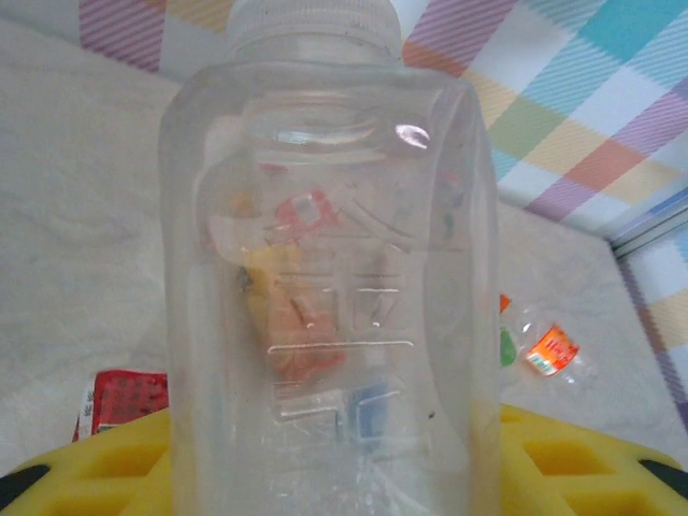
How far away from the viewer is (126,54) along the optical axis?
1.663 feet

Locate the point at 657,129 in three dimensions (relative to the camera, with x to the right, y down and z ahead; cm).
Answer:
(46.3, -18.8, 60.5)

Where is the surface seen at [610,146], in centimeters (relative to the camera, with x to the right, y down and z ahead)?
(41.0, -17.0, 63.0)

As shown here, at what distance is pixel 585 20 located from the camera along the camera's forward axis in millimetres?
477

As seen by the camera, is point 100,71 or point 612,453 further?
point 100,71

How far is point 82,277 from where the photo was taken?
36.3 centimetres

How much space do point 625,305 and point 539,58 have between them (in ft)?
1.490

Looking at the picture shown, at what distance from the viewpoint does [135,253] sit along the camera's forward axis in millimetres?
395

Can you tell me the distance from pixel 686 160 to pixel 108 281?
82.1 centimetres

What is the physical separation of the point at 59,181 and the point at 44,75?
14.5cm

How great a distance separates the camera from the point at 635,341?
676 mm

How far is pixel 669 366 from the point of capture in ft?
2.360

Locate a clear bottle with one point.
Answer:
[323, 280]

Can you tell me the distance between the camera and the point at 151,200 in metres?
0.430

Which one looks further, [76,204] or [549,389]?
[549,389]

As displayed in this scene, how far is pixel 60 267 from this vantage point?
1.180 ft

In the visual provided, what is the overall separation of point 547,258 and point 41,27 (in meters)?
0.761

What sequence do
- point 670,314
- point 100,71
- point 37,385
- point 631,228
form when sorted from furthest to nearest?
point 631,228
point 670,314
point 100,71
point 37,385
